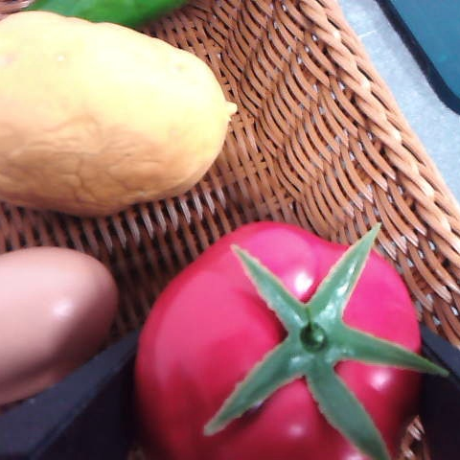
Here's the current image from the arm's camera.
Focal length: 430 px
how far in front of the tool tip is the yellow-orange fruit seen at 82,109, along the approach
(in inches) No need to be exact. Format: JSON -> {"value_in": 1}
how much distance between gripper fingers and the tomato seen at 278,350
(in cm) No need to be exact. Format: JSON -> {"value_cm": 4}
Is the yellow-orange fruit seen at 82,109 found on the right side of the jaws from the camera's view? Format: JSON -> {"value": false}
